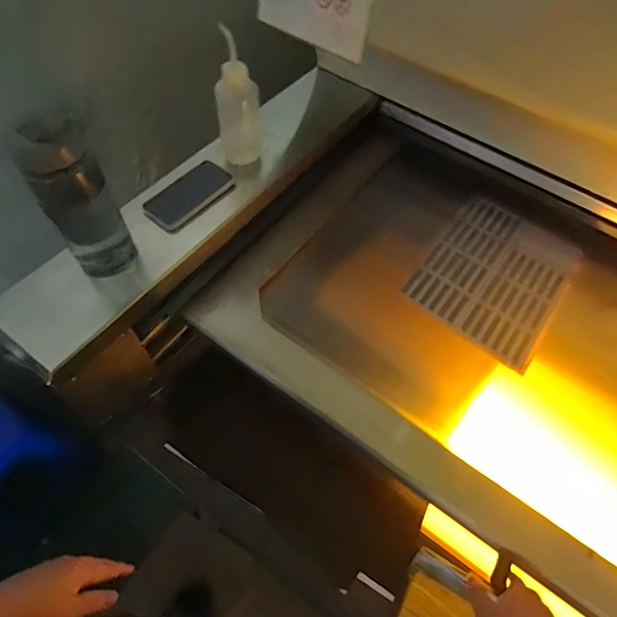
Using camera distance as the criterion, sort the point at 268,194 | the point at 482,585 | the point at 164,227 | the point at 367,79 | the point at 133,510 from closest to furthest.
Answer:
the point at 482,585
the point at 164,227
the point at 268,194
the point at 367,79
the point at 133,510

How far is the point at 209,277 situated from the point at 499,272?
1.863 ft

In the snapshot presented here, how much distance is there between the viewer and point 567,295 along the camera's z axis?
96.0cm

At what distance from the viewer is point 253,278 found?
77.3cm

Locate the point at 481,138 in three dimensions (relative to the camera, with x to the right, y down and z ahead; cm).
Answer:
(40.8, -40.1, 98.5)

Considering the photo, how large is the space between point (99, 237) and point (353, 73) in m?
0.606

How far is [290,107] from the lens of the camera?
0.962 metres

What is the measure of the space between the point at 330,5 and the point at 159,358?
26.04 inches

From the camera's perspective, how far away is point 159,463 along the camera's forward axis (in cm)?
126.5

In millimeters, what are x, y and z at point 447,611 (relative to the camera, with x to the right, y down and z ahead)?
(213, 464, 641)

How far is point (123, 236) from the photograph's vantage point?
0.661 metres

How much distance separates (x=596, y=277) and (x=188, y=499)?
4.079 feet

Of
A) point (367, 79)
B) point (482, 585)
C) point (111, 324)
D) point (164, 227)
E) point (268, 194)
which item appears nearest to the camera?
point (482, 585)

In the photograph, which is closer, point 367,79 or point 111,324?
point 111,324

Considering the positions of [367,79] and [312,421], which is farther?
[312,421]

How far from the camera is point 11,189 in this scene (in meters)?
1.017

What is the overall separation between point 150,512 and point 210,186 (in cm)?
101.7

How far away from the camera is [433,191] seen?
1014 millimetres

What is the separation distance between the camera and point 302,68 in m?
0.927

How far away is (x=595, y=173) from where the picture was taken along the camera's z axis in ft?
3.004

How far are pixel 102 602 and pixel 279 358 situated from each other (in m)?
0.398

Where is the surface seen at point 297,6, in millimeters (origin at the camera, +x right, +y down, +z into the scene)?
(-18, -500, 693)

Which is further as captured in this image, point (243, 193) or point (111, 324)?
point (243, 193)
